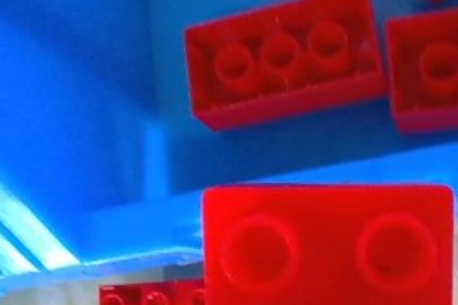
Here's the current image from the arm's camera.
What 3D move in camera directions (left/right, up/down, forward/back) takes the shallow blue plastic tray at pixel (14, 6) to the position of the small red plastic lego brick at pixel (299, 58)? [cm]
7.3 to the right, 0.2 down, 3.8 forward
width of the small red plastic lego brick at pixel (299, 58) less than 2 cm? (yes/no)
No.
